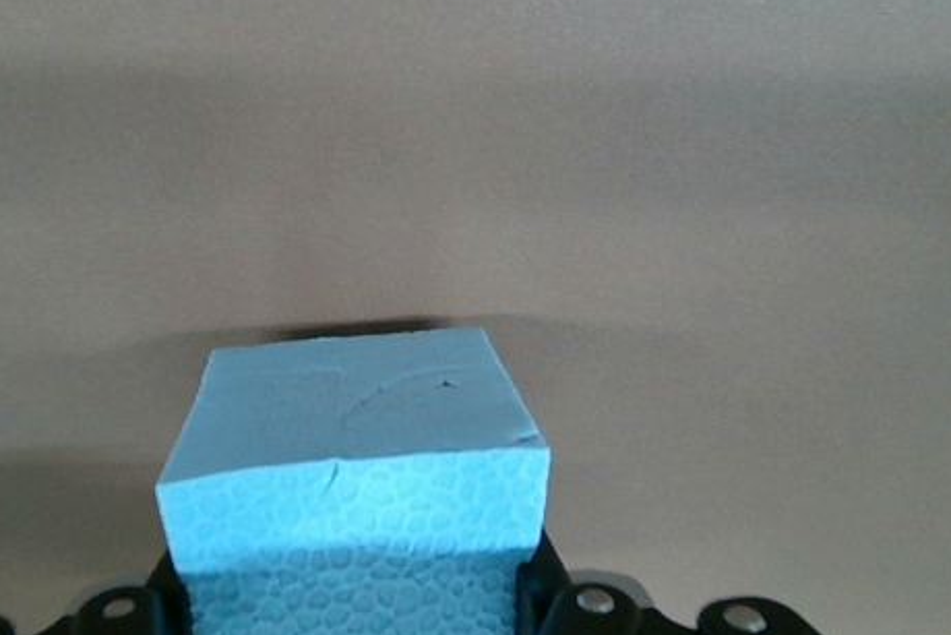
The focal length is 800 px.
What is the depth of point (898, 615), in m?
0.23
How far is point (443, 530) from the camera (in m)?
0.12
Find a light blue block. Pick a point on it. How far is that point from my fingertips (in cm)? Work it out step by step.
Where the fingertips would meet: pixel (365, 526), depth ≈ 16.4 cm
Light blue block: pixel (352, 491), depth ≈ 11.9 cm
Forward = object depth - fingertip depth = 11.9 - 16.4 = -4.5 cm
Right of the fingertips ≈ 0.1 cm
Down from the fingertips ≈ -2.2 cm
Straight-line distance = sqrt(forward^2 + right^2 + down^2) = sqrt((-4.5)^2 + 0.1^2 + (-2.2)^2) = 5.0 cm
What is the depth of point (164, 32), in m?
0.17
